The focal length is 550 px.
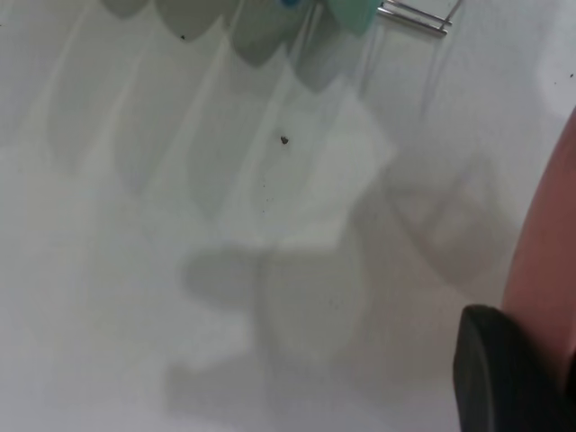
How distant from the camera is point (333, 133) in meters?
0.315

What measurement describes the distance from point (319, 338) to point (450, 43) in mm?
187

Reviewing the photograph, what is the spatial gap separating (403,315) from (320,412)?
70mm

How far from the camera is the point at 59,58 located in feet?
1.003

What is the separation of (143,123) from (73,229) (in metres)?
0.069

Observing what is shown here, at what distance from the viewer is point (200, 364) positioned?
29.6 cm

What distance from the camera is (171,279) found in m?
0.299

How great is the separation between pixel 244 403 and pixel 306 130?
0.506ft

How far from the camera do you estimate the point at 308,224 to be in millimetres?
309

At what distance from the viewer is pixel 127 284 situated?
11.70 inches

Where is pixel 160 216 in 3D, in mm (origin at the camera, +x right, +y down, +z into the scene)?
(-73, -3, 302)

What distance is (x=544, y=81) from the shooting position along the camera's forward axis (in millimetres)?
329

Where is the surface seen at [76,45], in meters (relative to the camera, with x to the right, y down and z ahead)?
(-0.120, -0.098, 0.307)

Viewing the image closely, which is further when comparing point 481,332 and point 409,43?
point 409,43

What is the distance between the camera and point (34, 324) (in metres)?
0.291

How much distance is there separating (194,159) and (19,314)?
12.2 centimetres

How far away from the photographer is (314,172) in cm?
31.2

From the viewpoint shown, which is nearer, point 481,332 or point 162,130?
point 481,332

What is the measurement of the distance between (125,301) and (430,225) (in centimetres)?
17.4

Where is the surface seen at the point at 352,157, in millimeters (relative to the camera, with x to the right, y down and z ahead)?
(33, -38, 315)

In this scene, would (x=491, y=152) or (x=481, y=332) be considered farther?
(x=491, y=152)
